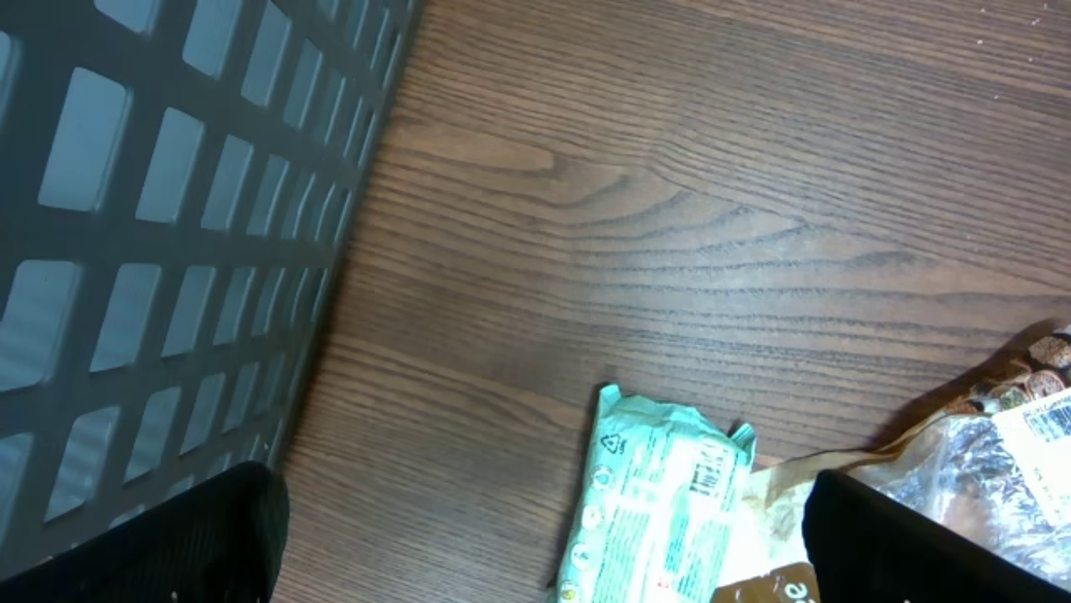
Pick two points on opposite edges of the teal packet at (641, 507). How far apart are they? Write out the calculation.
True size ≈ 7.0 cm
Endpoints: (583, 493), (729, 530)
Apparent size = √((729 - 583)² + (530 - 493)²) = 151 px
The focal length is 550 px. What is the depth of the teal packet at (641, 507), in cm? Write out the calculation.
Distance from the camera = focal length × true size / apparent size = 550 × 7.0 / 151 = 25.5 cm
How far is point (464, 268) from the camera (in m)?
0.285
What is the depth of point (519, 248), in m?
0.283
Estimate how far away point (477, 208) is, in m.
0.284
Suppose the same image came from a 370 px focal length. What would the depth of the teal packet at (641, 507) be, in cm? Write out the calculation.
Distance from the camera = focal length × true size / apparent size = 370 × 7.0 / 151 = 17.2 cm
